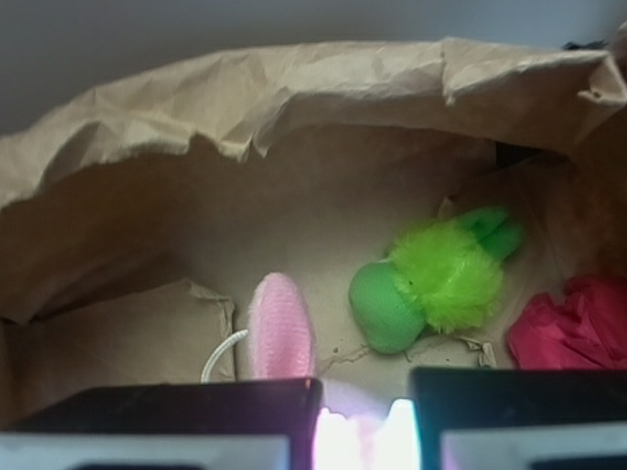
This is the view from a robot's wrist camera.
[request] Do you know how wide the lime-green plush toy at <439, 279> is, in cm?
[reply] 4.2
[request] How long does the lime-green plush toy at <439, 279> measure from end to end, in cm?
[reply] 6.5
[request] Need depth of the brown paper bag at <219, 170> from the camera. (in cm)
[reply] 18.0
